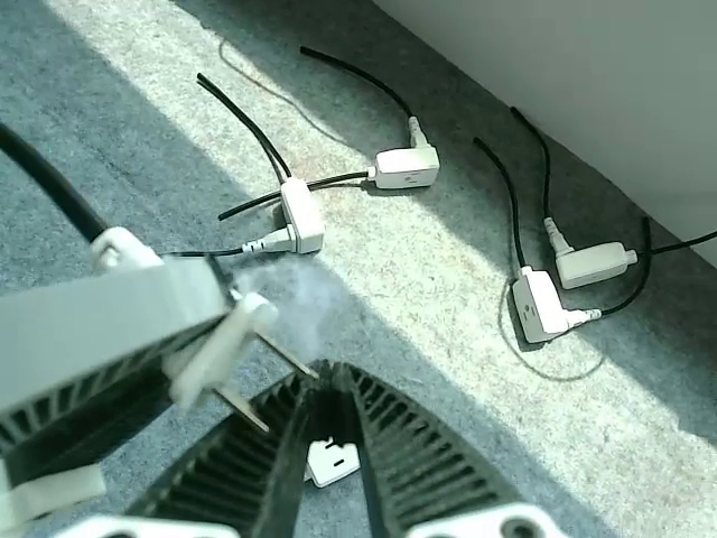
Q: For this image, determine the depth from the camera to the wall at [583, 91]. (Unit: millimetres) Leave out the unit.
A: 410
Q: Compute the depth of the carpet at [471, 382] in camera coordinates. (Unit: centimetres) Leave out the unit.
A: 36.7
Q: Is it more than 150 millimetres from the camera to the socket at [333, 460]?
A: yes
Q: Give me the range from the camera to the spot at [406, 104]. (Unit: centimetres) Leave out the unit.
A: 45.1
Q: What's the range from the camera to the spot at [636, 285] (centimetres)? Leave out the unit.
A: 41.9
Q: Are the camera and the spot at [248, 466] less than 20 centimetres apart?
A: yes
